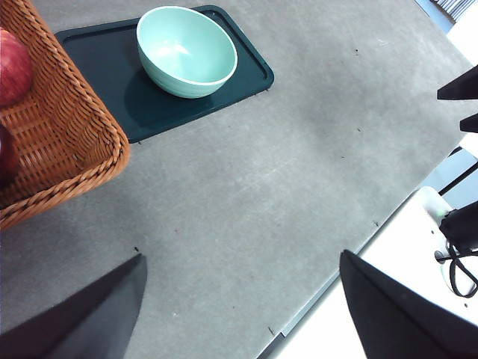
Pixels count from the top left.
The alignment correction needed for the red apple @ (16, 63) in the gripper frame is twenty centimetres to the left and six centimetres up.
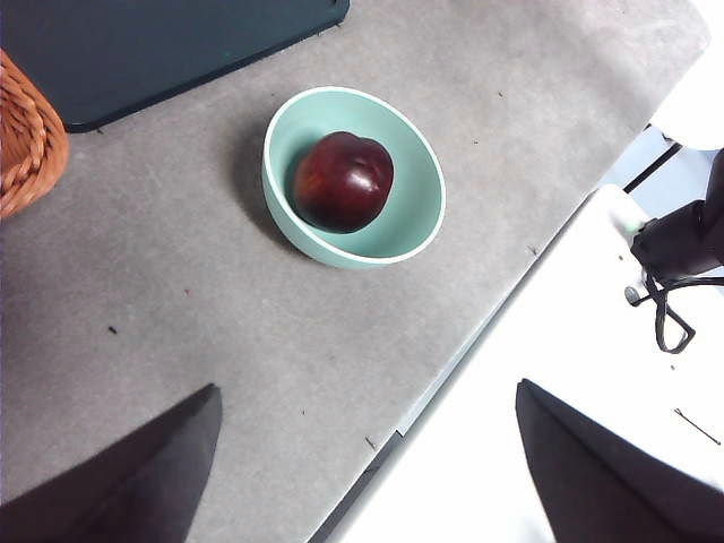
The alignment correction needed for the wicker basket @ (34, 136) in the gripper frame is fifteen centimetres to the left and five centimetres up.
